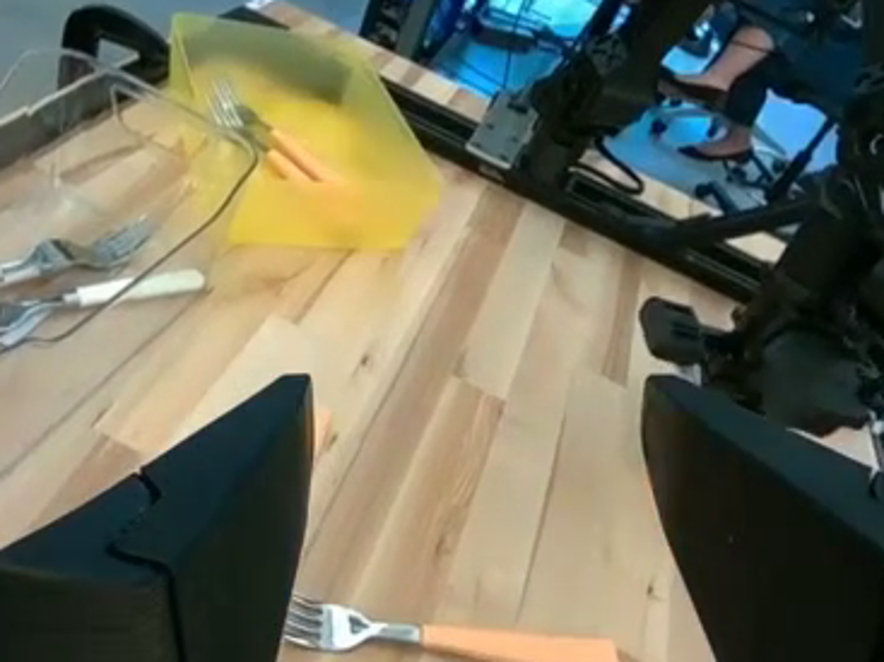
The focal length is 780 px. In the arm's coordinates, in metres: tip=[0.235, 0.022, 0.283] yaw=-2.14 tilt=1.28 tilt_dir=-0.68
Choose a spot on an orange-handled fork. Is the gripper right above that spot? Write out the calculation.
Orange-handled fork: at (328, 627)
Spot straight below the gripper: below the picture
Offset right in the picture ≈ 0.054 m
Offset up in the picture ≈ 0.123 m
Picture right, in the arm's axes = (cos(yaw), sin(yaw)) = (cos(-2.14), sin(-2.14)) = (-0.539, -0.842)
Picture up, in the arm's axes = (-sin(yaw), cos(yaw)) = (0.842, -0.539)
Move = offset right × picture right + offset up × picture up = 0.054 × (-0.539, -0.842) + 0.123 × (0.842, -0.539) = (0.074, -0.112) m
New position = tip + move = (0.235, 0.022) + (0.074, -0.112) = (0.309, -0.090) m
Length of the move = √(0.074² + (-0.112)²) = 0.134 m
Lined up (within 0.02 m)? 0.134 ≥ 0.02, so no
